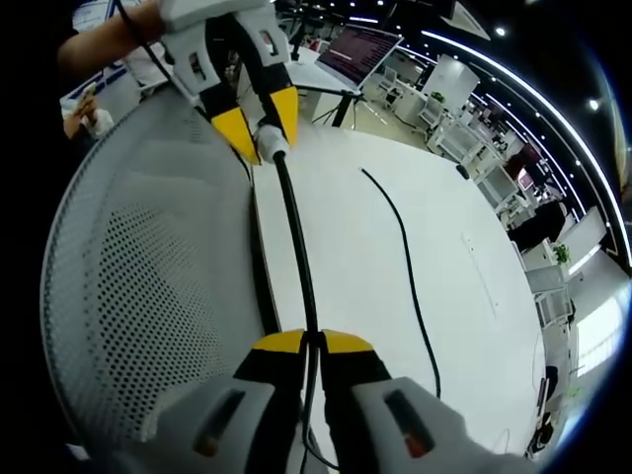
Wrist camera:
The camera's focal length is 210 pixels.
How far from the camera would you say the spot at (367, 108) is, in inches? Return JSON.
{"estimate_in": 136.6}
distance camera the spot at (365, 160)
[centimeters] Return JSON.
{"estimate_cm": 55.8}
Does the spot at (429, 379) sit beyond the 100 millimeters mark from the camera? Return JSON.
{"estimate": true}
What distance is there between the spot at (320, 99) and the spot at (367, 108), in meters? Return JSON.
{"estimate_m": 2.257}
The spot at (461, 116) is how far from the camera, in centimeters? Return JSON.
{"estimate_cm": 390.2}
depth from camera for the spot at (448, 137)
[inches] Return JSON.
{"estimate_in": 86.4}
